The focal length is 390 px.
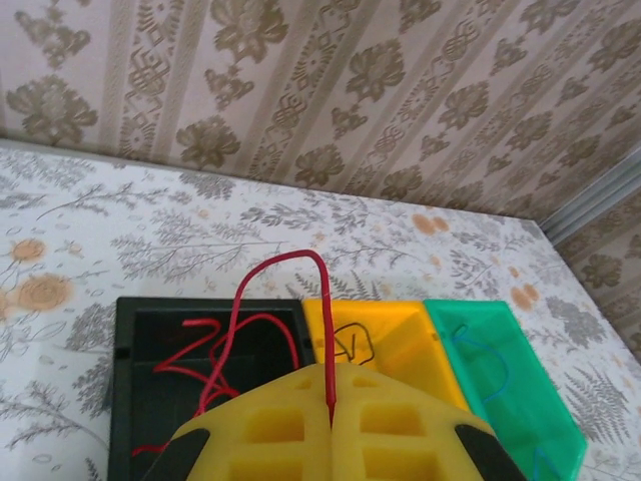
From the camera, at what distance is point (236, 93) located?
15.32 inches

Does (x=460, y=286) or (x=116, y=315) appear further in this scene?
(x=460, y=286)

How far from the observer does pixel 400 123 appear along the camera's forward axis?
1.573 feet

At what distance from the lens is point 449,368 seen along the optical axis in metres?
0.311

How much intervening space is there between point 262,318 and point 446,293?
306mm

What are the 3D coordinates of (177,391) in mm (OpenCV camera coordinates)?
(-104, 107, 275)

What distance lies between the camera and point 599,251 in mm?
739

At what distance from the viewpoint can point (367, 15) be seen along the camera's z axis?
36.0 centimetres

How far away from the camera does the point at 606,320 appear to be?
65.9 cm

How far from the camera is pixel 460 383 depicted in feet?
0.998

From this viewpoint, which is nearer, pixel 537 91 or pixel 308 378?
pixel 308 378

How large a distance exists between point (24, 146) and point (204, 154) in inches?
6.45

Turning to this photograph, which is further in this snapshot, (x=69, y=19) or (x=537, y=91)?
(x=537, y=91)

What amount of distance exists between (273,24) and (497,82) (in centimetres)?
28.2

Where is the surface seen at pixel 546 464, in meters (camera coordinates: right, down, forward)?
(0.194, 0.195, 0.337)

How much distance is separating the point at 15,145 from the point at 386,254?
398mm

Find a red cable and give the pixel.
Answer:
(286,255)

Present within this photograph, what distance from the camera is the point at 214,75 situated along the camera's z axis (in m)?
0.368

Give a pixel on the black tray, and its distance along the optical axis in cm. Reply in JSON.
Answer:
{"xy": [125, 346], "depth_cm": 20.7}
